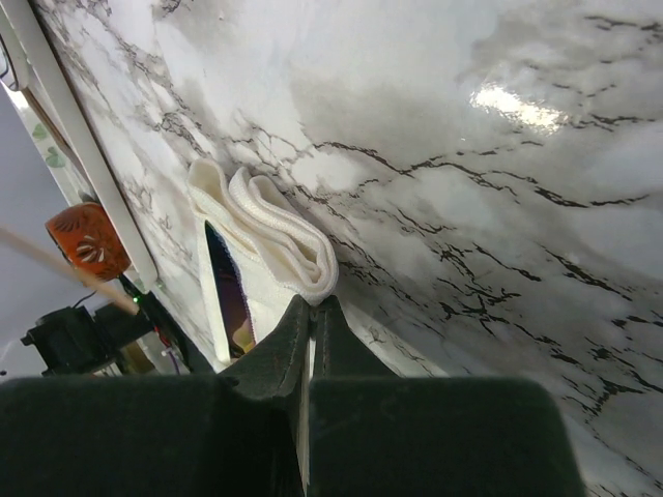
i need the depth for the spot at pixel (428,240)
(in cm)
around 10.8 cm
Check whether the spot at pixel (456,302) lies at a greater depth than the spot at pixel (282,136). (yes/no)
no
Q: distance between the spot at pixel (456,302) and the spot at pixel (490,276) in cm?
around 1.6 cm
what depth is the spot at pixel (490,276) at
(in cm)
around 9.8 cm
